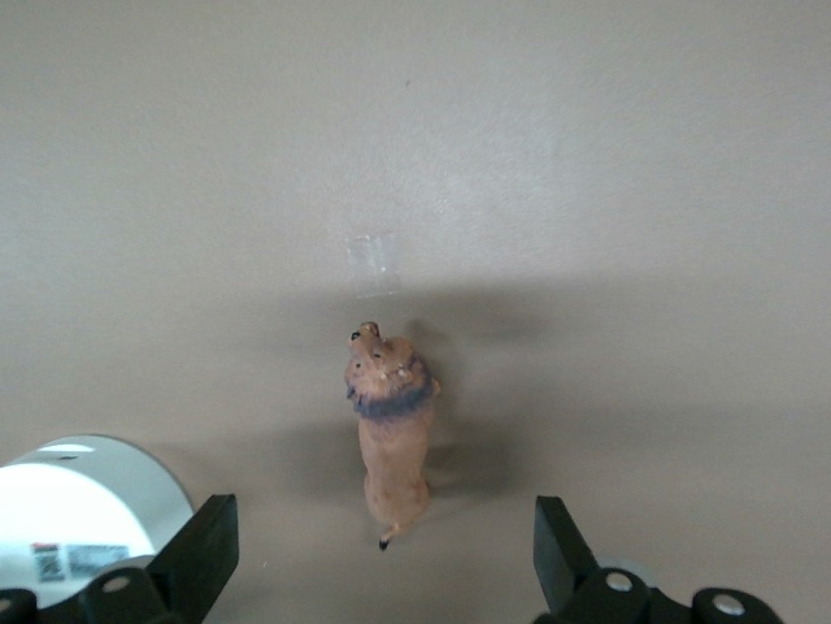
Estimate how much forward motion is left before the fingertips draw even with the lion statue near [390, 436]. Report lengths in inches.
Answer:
1.8
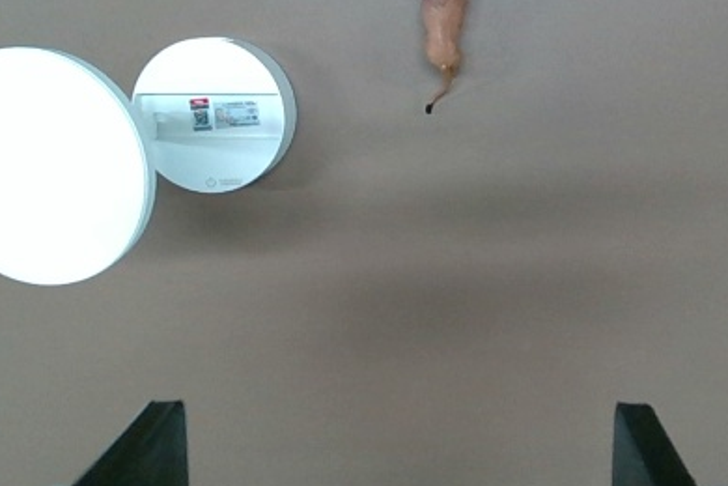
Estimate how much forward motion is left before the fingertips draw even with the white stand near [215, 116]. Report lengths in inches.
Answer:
15.4
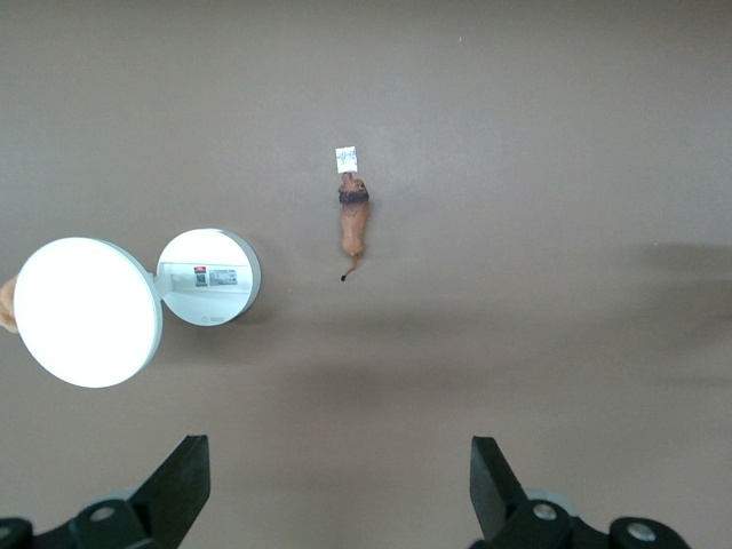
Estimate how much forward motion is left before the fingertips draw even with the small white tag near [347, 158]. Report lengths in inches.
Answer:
15.5
